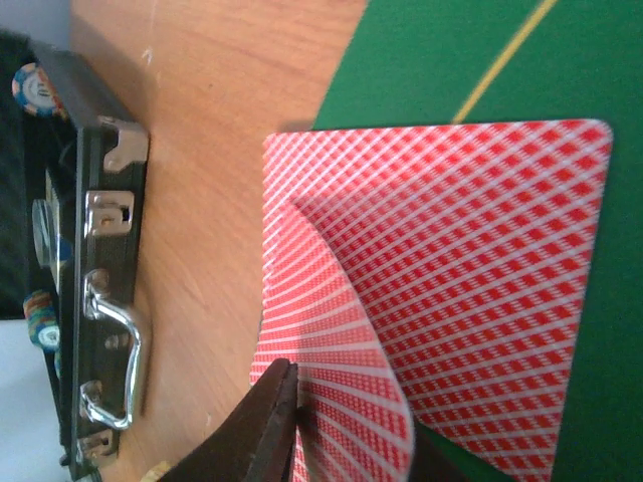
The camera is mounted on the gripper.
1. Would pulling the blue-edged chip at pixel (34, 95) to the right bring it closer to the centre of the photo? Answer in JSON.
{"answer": "yes"}
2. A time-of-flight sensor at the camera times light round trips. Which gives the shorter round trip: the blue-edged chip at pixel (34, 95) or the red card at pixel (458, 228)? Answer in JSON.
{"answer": "the red card"}
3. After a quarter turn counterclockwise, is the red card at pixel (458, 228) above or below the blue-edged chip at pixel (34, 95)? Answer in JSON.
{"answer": "above"}
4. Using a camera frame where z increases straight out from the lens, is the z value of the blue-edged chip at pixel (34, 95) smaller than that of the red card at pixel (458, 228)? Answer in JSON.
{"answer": "no"}
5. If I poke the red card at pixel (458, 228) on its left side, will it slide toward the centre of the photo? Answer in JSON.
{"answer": "no"}
